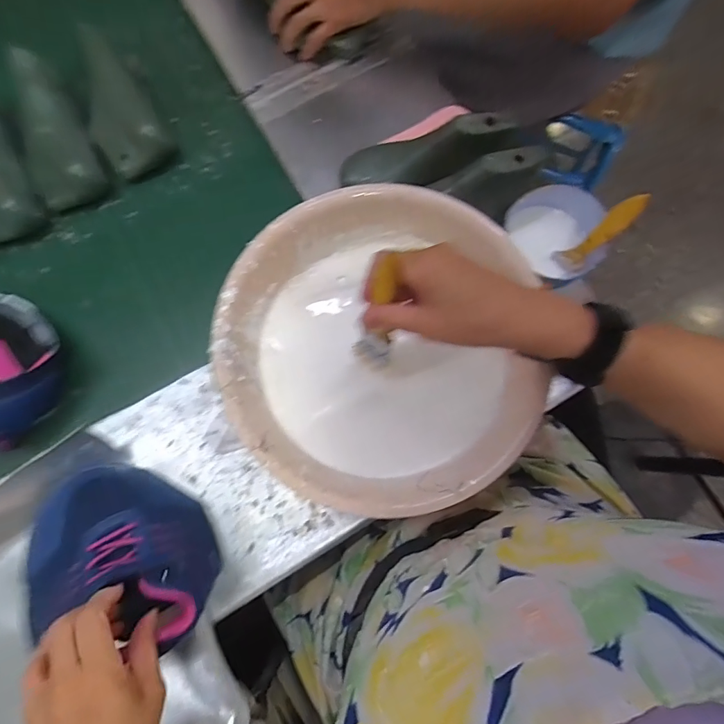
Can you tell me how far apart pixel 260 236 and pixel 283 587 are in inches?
16.25

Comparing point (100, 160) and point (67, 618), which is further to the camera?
point (100, 160)

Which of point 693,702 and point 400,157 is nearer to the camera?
point 693,702

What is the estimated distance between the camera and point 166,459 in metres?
0.52

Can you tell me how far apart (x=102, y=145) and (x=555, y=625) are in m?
0.72

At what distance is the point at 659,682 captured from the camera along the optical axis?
19.0cm

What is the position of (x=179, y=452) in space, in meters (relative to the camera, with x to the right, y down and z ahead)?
(-0.209, 0.103, 0.515)

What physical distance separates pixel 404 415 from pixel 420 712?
28.4 cm

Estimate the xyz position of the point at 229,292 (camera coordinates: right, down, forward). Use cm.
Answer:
(-12.5, -6.5, 42.5)

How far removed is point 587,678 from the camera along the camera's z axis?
0.20 meters

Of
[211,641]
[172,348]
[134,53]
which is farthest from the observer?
[134,53]

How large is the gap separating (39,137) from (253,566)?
60.5 cm

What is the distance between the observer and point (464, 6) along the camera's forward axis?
0.52 meters

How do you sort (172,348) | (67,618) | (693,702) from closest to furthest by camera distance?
(693,702), (67,618), (172,348)

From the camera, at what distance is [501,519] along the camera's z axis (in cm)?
38.1

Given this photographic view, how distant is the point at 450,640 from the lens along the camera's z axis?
25.6cm

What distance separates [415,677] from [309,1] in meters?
0.71

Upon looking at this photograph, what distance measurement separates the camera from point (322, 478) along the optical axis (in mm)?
415

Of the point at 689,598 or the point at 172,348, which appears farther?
the point at 172,348

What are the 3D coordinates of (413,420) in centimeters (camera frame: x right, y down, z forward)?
(5.6, 6.3, 48.6)

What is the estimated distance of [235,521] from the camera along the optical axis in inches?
19.85

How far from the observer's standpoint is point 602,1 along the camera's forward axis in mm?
432

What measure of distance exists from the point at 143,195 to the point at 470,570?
2.006 feet
